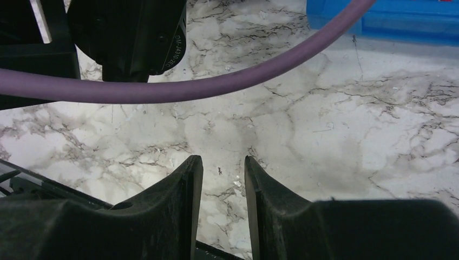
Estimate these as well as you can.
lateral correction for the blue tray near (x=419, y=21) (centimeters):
13.6 right
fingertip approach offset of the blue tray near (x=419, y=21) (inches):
3.1
